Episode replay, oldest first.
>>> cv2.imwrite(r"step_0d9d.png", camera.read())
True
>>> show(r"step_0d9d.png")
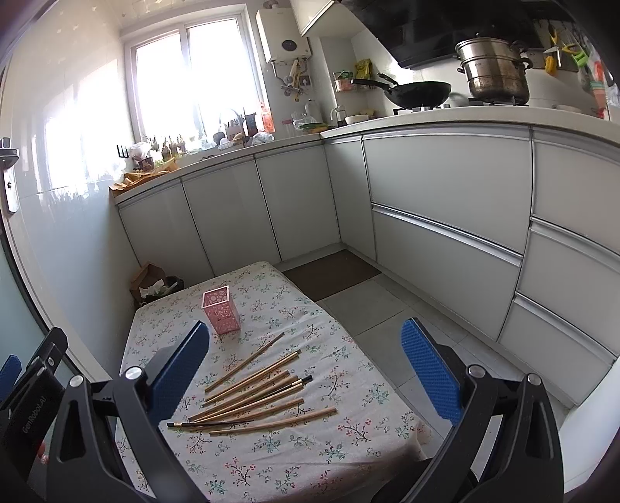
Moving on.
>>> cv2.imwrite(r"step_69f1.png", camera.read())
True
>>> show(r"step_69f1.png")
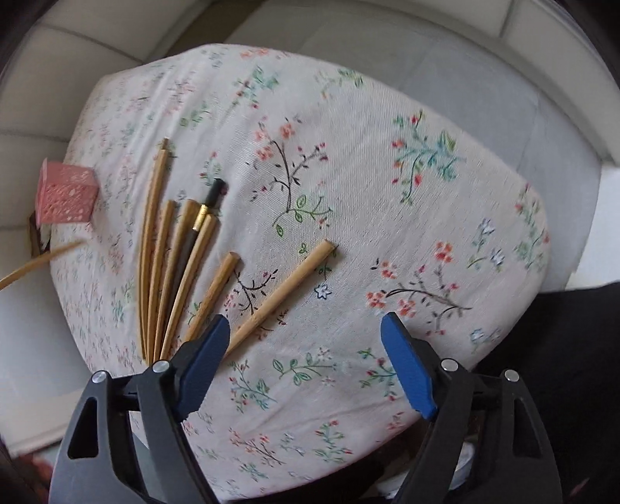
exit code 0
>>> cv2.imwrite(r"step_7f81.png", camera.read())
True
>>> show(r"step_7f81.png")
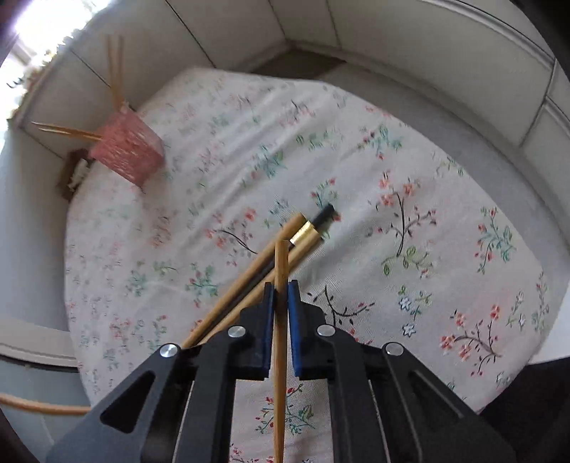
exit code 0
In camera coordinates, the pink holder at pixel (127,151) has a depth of 9.2 inches.
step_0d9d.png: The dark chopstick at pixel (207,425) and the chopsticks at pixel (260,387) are 5.4 inches apart.
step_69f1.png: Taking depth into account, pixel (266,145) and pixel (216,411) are 9.1 inches apart.
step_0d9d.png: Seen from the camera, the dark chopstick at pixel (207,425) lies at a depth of 13.4 inches.
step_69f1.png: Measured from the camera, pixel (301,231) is 5.5 inches away.
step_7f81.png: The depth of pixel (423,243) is 5.1 inches.
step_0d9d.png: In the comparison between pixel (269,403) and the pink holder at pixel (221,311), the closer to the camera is pixel (269,403).
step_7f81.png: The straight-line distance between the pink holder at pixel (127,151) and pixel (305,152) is 9.6 inches.
